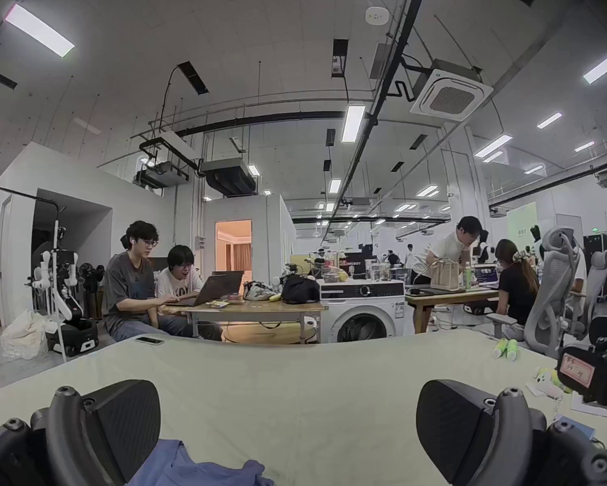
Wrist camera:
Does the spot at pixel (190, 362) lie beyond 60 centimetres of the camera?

yes

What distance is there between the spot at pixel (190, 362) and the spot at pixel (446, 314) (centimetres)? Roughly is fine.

approx 433 centimetres

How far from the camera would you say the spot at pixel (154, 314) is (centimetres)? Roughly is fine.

It's 134 centimetres away.

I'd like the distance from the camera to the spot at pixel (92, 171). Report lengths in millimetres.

Approximately 3199 millimetres.

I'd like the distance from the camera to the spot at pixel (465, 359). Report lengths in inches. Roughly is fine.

28 inches, roughly.

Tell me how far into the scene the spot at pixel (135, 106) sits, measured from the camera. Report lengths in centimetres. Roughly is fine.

Approximately 429 centimetres.

